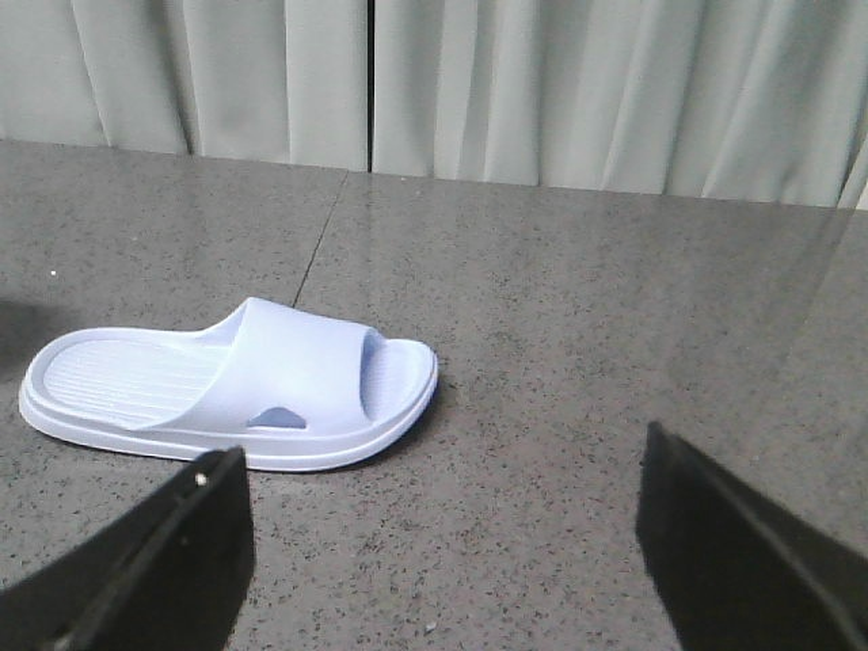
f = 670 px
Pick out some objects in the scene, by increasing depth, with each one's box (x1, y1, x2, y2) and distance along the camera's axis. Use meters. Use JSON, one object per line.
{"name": "white slipper", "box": [19, 298, 437, 471], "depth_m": 0.371}
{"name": "white curtain", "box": [373, 0, 868, 208], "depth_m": 0.686}
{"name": "white curtain", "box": [0, 0, 368, 170], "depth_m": 0.709}

